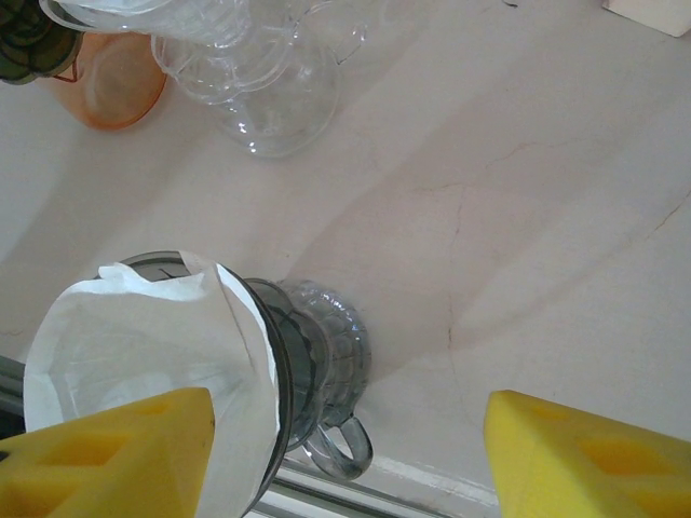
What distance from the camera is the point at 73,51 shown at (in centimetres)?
28.6

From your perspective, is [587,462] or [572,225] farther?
[572,225]

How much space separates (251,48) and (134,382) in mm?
188

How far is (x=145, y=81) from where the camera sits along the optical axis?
36.8 centimetres

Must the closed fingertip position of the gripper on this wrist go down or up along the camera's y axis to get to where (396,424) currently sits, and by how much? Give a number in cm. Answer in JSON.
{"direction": "down", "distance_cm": 8.4}

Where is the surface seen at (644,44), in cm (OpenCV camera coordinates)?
(21.0, -15.0, 29.4)

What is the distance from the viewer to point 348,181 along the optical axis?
329mm

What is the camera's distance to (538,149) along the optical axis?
0.30 m

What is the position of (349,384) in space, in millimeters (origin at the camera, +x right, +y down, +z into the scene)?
(4, 82, 276)

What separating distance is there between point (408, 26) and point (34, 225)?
0.37 meters

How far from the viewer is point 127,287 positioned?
15.8cm

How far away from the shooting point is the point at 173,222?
0.36 meters

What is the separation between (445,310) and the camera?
30.3 centimetres

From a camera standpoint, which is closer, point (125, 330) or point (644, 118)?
point (125, 330)

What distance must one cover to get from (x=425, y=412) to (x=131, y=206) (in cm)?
29.6

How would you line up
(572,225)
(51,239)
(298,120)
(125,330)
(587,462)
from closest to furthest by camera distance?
1. (587,462)
2. (125,330)
3. (572,225)
4. (298,120)
5. (51,239)

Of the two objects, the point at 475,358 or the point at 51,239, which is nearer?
the point at 475,358

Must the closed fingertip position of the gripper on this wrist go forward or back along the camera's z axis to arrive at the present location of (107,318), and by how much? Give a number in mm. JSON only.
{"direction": "forward", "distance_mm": 73}

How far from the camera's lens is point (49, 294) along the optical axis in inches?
14.80

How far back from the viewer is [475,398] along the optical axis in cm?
29.2

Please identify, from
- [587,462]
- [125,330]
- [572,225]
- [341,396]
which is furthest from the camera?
[572,225]

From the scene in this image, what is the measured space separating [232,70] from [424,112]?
0.482ft

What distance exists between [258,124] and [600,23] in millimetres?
266

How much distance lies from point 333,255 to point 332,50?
0.17 m

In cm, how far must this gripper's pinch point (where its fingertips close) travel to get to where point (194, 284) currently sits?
8.2

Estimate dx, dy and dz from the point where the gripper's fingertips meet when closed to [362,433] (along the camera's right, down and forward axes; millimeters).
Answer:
(11, 81, 184)

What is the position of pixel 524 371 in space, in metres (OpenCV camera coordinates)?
(0.123, 0.077, 0.287)
